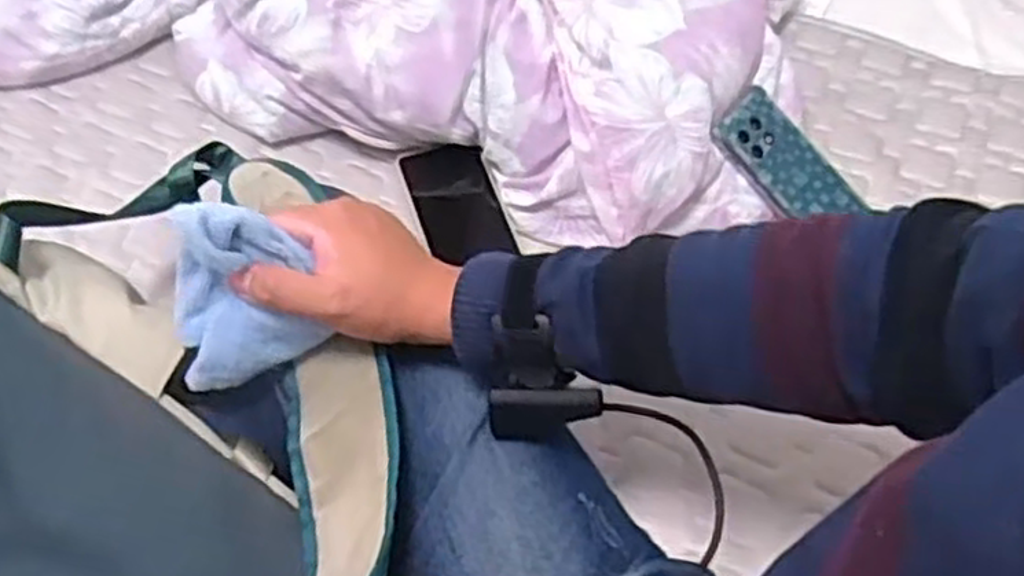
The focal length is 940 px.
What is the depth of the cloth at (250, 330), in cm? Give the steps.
Edges: (223, 203), (223, 391)
True size: about 11.2 cm
Size in pixels = 391 - 203 = 188 px
Depth = focal length * true size / size in pixels = 940 * 11.2 / 188 = 56.0 cm
